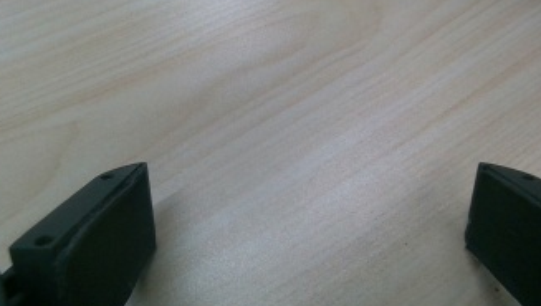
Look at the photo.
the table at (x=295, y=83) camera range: 13.1 centimeters.
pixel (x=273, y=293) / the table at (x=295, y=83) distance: 7.2 centimeters.
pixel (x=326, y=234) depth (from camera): 10.5 centimeters.
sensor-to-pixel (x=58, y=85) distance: 13.1 centimeters.
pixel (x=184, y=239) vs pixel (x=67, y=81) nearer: Pixel (x=184, y=239).
